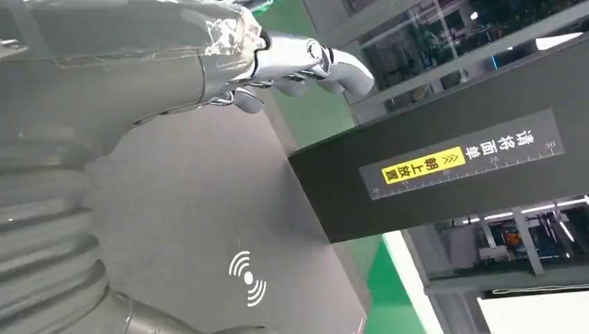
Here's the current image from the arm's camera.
The distance from the camera to the surface at <429, 319> is 253.6 centimeters.
The distance from the camera to the surface at <117, 283> is 19.2 centimeters.
The real-world distance between the surface at <117, 283> and the surface at <429, 319> is approximately 292.1 centimeters.
The depth at the surface at <152, 300> is 20.9 centimeters.
